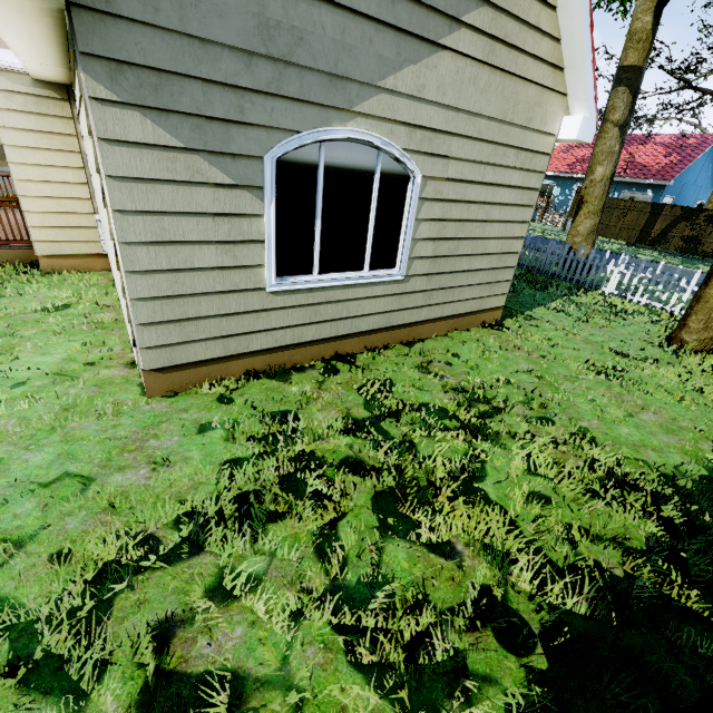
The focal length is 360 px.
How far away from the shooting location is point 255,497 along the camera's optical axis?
2.80m

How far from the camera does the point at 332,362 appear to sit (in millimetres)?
4836

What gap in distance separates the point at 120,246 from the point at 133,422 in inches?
63.5

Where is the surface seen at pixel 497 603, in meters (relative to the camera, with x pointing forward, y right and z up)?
(2.28, 0.90, -1.58)

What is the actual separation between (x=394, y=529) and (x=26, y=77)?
8316mm

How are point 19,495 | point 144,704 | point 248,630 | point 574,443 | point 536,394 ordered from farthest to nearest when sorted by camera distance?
point 536,394, point 574,443, point 19,495, point 248,630, point 144,704

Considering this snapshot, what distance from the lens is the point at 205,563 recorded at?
2316mm

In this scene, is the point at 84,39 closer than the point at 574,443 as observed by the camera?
Yes

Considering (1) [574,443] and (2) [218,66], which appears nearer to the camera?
(2) [218,66]

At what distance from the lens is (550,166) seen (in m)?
29.4

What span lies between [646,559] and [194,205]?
462cm

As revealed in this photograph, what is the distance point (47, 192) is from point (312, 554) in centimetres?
762

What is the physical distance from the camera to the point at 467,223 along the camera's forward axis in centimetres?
522

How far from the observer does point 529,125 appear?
5.03 m

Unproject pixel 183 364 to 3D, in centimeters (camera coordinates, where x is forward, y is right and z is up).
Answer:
(379, -184, -9)

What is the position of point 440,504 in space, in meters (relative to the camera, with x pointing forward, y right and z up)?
(2.92, 0.69, -1.21)

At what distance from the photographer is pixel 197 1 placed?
2625 mm

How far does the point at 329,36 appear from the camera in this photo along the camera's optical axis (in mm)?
3195

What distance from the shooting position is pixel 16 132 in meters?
5.72

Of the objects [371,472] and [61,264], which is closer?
[371,472]

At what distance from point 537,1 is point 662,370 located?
5205 millimetres

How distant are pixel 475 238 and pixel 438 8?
8.92 ft

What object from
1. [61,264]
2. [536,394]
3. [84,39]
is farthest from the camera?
[61,264]
